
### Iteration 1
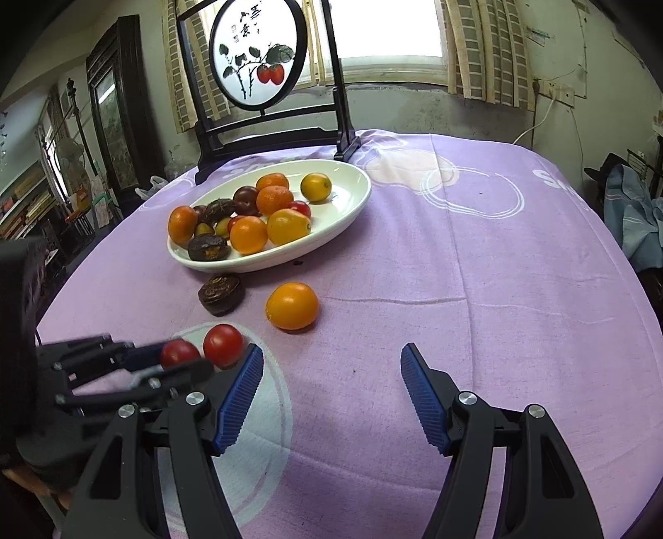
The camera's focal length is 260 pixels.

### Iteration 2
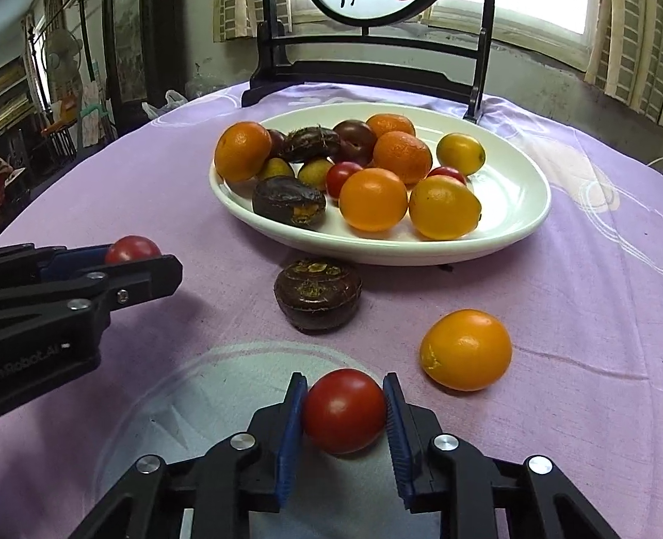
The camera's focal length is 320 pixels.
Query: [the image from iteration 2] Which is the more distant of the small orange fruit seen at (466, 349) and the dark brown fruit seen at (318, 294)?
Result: the dark brown fruit
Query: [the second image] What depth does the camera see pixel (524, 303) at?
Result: 15.7 cm
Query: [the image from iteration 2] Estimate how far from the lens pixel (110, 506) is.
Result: 4.2 cm
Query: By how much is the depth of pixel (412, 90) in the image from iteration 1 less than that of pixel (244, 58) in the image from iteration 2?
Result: 35.4 cm
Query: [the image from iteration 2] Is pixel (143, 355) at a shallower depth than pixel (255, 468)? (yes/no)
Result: no
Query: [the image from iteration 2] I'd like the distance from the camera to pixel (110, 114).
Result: 131.3 cm
